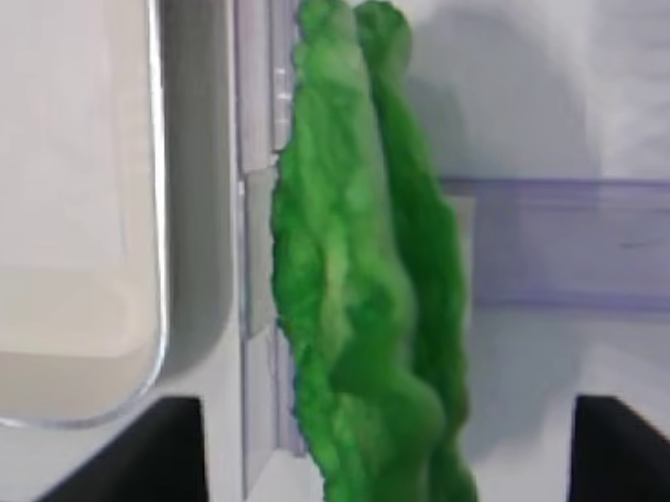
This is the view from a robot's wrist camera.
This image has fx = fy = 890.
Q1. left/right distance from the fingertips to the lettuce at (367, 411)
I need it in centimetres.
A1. Left by 0.2 cm

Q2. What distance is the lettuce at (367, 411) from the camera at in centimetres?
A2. Approximately 11.0 cm

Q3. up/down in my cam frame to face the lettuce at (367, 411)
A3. Up

